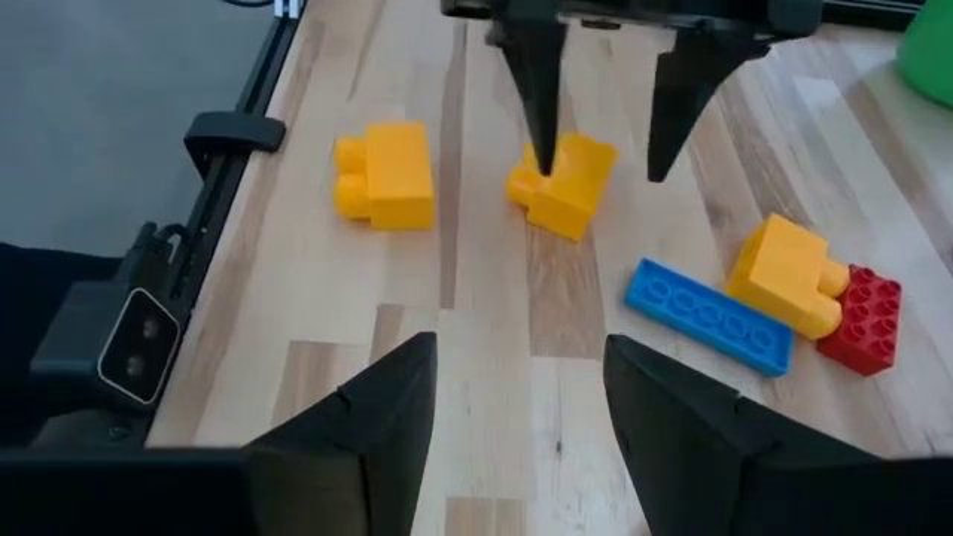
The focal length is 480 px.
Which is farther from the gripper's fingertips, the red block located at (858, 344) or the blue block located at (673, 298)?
The red block

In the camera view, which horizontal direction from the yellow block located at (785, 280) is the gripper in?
Left

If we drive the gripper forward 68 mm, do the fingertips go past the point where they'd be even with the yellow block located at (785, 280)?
No

